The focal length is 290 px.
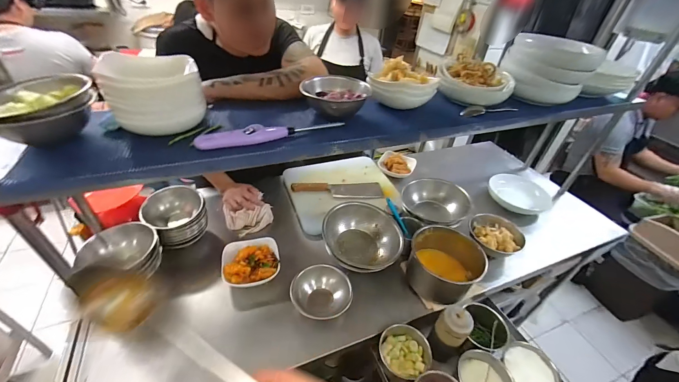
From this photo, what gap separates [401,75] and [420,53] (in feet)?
5.197

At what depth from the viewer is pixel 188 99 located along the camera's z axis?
1.672 ft

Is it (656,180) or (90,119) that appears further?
(656,180)

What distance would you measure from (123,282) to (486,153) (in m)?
1.446

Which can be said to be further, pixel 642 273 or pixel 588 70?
pixel 642 273

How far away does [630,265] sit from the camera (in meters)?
1.452

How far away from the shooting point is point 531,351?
679 mm

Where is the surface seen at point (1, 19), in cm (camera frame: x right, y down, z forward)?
(-132.3, -67.2, 112.1)

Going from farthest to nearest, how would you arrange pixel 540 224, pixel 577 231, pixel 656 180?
pixel 656 180, pixel 540 224, pixel 577 231

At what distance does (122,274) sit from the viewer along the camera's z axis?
0.473m

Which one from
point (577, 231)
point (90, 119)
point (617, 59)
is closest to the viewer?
point (90, 119)

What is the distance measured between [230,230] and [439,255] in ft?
2.089

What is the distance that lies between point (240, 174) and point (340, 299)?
0.563m

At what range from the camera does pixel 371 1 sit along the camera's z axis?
83.77 inches

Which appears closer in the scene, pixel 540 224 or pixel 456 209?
pixel 456 209

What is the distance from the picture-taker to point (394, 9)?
2.106m

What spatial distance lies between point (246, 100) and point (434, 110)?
0.470 metres

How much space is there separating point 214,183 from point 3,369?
3.330ft

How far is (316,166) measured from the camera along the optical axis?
114.0cm

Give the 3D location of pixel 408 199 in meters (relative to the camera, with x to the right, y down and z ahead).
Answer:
(0.241, 0.029, 0.997)

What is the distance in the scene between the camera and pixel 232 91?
2.146 feet

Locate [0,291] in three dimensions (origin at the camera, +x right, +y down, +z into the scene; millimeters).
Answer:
(-1765, 526, 1493)

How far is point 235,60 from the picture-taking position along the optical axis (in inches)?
32.98
